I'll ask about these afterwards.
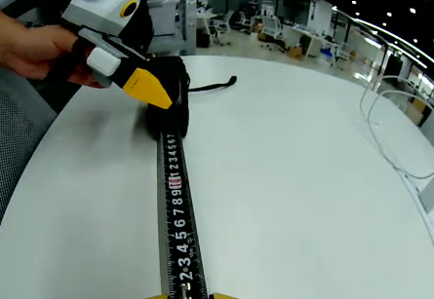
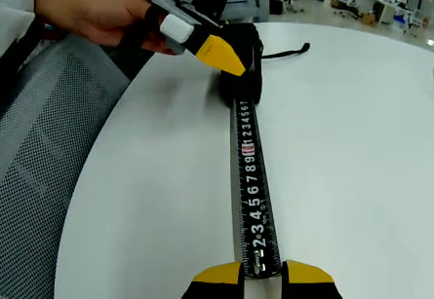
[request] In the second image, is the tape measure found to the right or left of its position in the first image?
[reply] right
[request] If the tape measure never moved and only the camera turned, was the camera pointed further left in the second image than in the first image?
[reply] yes
